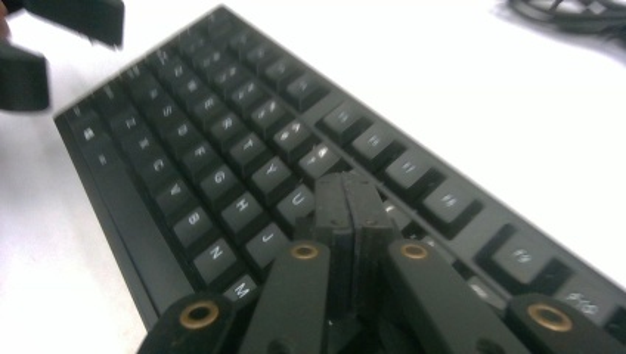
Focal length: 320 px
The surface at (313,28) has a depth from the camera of 21.5 centimetres.
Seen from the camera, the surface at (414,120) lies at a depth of 16.4 centimetres.
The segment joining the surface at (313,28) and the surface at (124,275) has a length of 18.1 centimetres.
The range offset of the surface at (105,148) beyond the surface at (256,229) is 3.9 centimetres.
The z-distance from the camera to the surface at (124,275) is 13.3 centimetres.
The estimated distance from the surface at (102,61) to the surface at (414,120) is 22.8 centimetres.
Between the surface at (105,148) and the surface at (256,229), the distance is 10.0 centimetres.
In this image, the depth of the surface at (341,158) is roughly 13.4 centimetres.
